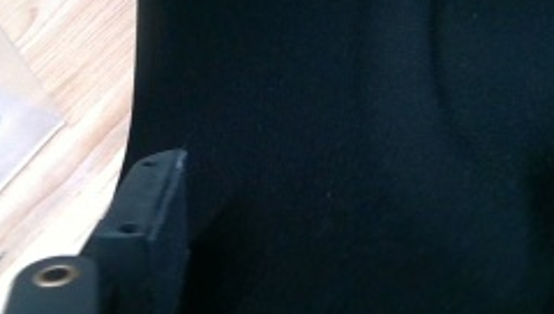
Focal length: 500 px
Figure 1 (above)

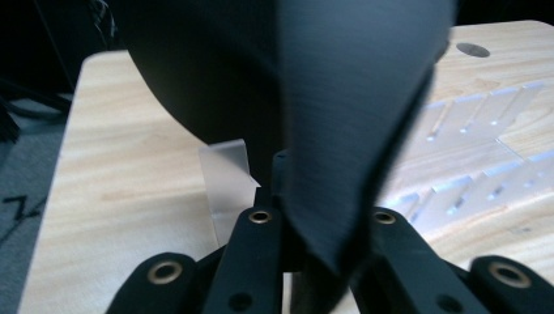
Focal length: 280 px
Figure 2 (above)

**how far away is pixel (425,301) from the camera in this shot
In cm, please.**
4.9 centimeters

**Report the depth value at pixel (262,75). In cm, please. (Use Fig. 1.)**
18.8 centimeters

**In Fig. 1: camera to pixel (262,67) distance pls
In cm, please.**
19.0 centimeters

